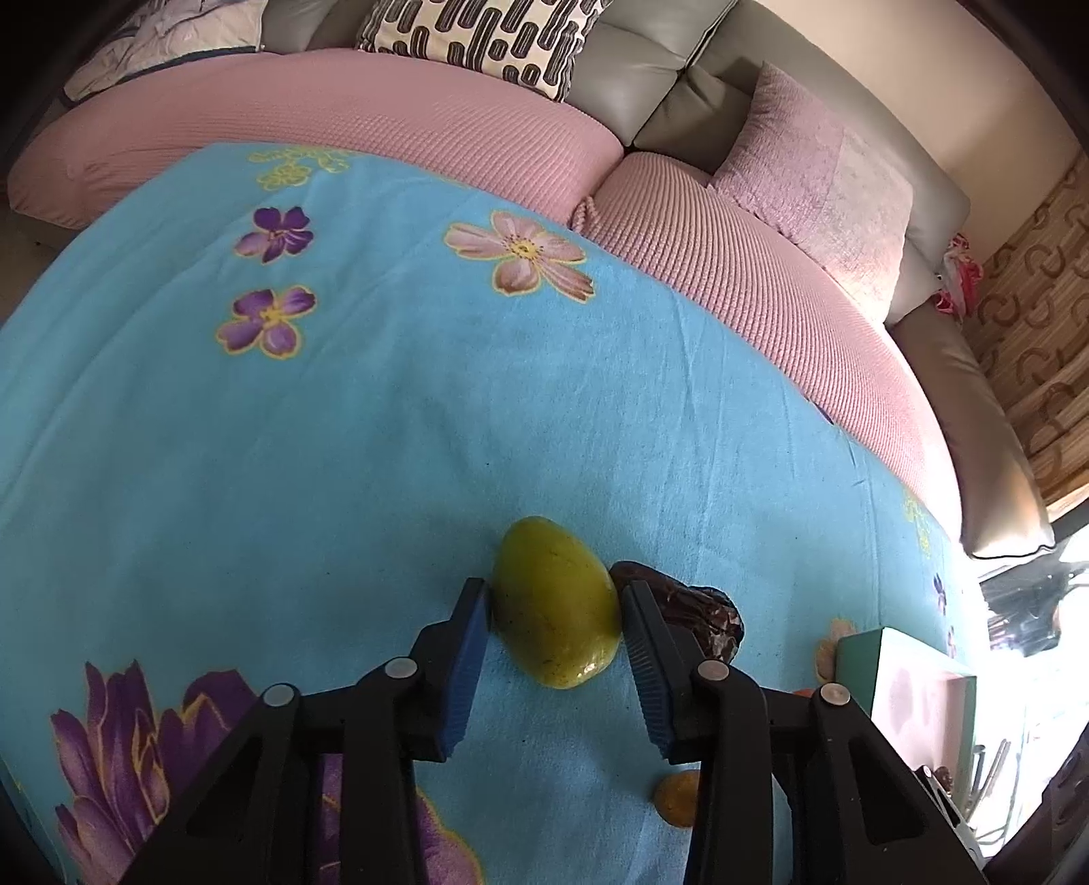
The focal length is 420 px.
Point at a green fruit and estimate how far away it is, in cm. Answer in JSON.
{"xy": [553, 594], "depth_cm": 11.0}
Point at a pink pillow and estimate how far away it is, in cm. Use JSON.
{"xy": [800, 170], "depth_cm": 42.3}
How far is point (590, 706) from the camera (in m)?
0.13
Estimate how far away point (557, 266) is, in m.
0.22
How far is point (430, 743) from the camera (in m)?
0.06
